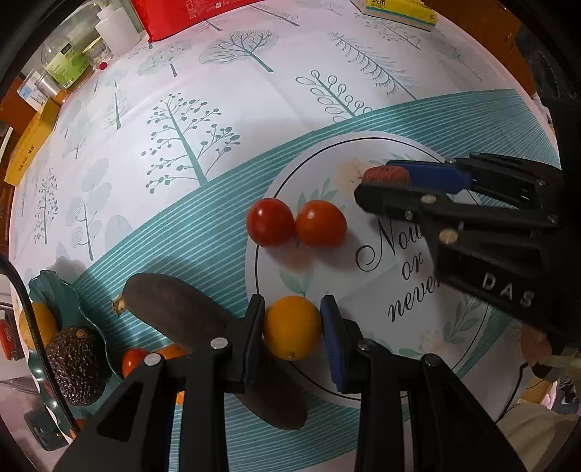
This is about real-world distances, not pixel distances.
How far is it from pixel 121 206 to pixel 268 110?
14.4 centimetres

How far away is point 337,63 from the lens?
164 mm

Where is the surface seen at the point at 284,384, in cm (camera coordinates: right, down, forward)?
(-0.2, 7.4, 10.3)

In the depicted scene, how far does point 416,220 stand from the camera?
8.7 centimetres

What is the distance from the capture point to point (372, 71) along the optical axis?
16.2cm

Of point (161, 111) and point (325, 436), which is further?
point (161, 111)

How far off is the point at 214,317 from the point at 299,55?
245mm

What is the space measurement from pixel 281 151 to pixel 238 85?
9.1 cm

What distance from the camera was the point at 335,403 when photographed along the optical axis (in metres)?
0.120

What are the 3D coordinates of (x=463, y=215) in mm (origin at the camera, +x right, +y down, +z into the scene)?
(62, -11, 61)

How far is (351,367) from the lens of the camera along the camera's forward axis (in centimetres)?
6.6

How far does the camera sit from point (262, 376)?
3.93 inches

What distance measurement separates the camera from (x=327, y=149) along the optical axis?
14.7 centimetres

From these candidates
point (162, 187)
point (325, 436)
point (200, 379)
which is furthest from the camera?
point (162, 187)

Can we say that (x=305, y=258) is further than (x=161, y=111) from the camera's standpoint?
No

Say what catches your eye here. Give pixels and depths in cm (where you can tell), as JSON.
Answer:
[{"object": "small round yellow fruit", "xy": [293, 326], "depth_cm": 9.8}, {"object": "tablecloth", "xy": [254, 109], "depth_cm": 15.5}, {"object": "avocado", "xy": [74, 364]}, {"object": "orange-yellow fruit", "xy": [47, 319]}, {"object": "dark brown elongated fruit", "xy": [171, 312], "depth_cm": 10.4}, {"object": "teal leaf-shaped dish", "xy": [47, 283]}]

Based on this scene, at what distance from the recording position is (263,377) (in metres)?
0.100

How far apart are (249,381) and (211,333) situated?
44mm
